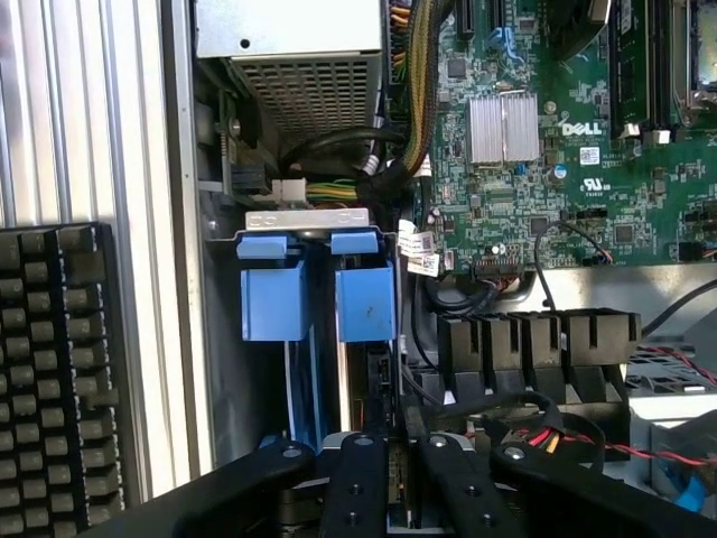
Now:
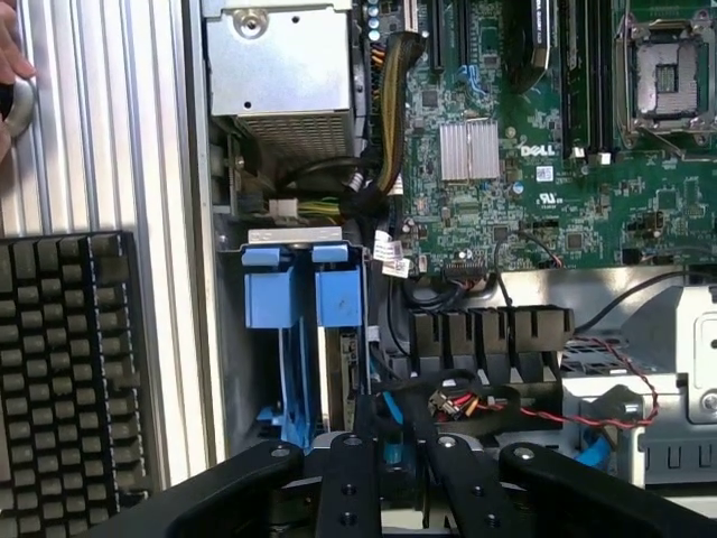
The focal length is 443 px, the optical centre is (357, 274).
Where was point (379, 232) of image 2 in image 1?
[403, 222]
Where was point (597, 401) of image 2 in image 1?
[682, 428]
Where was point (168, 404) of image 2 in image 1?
[152, 423]
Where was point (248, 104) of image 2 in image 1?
[245, 43]
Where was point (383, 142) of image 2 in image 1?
[411, 110]
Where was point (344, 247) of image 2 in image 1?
[372, 234]
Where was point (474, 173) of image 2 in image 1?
[509, 154]
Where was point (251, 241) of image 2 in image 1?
[250, 227]
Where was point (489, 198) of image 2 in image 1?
[525, 185]
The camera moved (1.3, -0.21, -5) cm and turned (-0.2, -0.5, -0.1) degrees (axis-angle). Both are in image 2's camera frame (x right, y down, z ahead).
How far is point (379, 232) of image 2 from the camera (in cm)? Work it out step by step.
Match in image 1: (403, 222)
Lens distortion: small
Corrected for the turn = (403, 222) rotated by (0.2, 0.5, 0.1) degrees = (407, 220)
Shift in x = 407 - 379 = 28 px
Pixels from centre = 407 - 357 = 50 px
Depth = (focal length × move right - pixels from centre × move ahead) / shift = (443 × 1.3 - 50 × (-5)) / 28 = (575.9 - (-250)) / 28 = 825.9 / 28 = 29.5 cm
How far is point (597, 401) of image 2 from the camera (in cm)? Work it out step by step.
Match in image 1: (682, 428)
Lens distortion: small
Corrected for the turn = (682, 428) rotated by (0.2, 0.5, 0.1) degrees = (687, 428)
Shift in x = 687 - 597 = 90 px
Pixels from centre = 687 - 357 = 330 px
Depth = (focal length × move right - pixels from centre × move ahead) / shift = (443 × 1.3 - 330 × (-5)) / 90 = (575.9 - (-1650)) / 90 = 2225.9 / 90 = 24.7 cm
